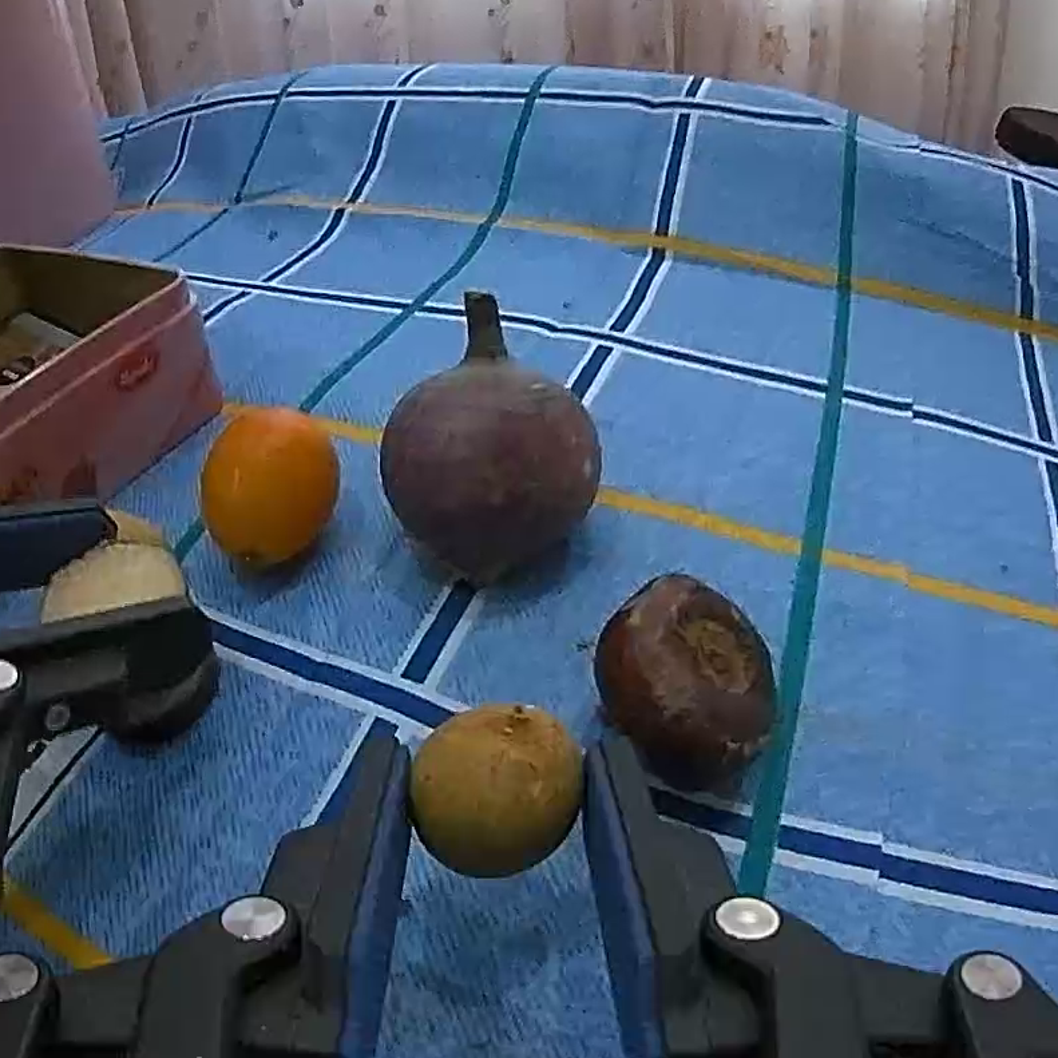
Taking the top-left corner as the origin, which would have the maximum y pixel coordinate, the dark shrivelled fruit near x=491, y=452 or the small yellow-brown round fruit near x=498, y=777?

the small yellow-brown round fruit

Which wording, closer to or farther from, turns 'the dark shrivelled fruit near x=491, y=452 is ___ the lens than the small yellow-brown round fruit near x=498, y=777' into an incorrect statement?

closer to

